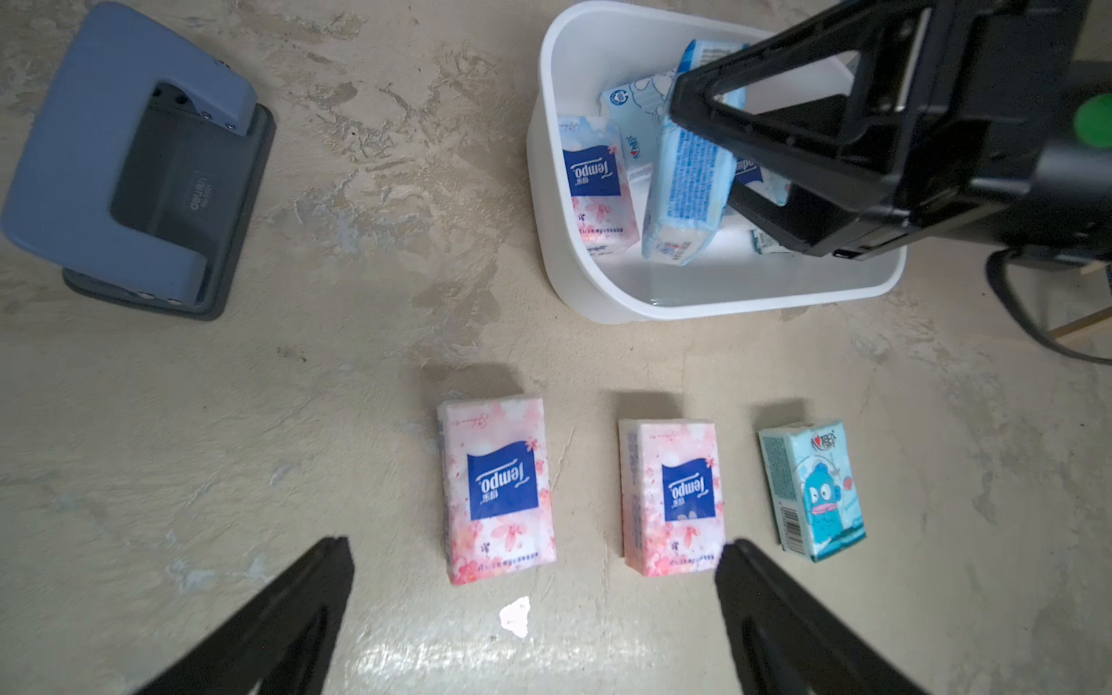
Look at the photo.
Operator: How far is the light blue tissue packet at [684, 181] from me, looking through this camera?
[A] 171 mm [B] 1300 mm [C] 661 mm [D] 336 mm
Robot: A
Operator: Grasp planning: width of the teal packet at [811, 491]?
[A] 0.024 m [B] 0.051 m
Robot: B
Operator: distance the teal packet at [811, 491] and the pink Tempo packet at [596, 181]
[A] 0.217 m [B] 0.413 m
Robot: A
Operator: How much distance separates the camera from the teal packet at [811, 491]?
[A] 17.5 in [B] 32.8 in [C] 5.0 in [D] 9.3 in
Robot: D
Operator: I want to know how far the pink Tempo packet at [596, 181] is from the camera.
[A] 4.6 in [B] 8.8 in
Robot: B
